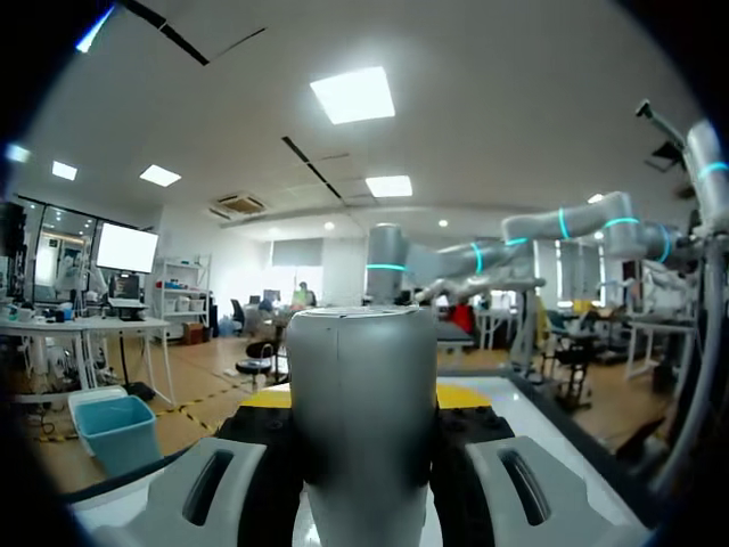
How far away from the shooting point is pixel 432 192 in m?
3.438

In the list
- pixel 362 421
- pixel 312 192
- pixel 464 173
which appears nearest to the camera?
pixel 362 421

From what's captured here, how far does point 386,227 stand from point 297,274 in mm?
4864

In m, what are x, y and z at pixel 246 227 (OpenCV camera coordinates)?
(-2.688, -1.188, 4.684)

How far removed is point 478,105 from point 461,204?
2.312 metres

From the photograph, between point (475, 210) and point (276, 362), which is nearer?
point (276, 362)

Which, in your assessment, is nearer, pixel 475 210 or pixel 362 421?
pixel 362 421

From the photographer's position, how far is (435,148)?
2339 millimetres

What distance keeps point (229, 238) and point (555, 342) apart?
620.1 cm

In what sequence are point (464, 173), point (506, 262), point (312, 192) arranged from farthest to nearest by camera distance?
point (312, 192)
point (464, 173)
point (506, 262)

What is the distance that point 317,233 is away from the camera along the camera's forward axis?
5110 millimetres

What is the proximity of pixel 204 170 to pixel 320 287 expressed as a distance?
3290 mm

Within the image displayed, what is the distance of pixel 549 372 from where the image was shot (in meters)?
2.110

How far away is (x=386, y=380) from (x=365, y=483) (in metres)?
0.041

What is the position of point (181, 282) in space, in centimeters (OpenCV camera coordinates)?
(-369.0, 0.4, 368.1)

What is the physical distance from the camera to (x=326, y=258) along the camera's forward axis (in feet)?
16.724

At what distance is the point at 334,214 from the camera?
4320 millimetres

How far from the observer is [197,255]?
4016 millimetres

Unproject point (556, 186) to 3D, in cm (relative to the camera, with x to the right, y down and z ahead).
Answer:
(272.0, -139.6, 254.0)

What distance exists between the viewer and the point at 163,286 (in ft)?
9.806

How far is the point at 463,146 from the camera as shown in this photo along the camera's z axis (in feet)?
7.249

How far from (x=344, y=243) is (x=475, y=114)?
148.58 inches

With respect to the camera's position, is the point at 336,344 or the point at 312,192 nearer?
the point at 336,344
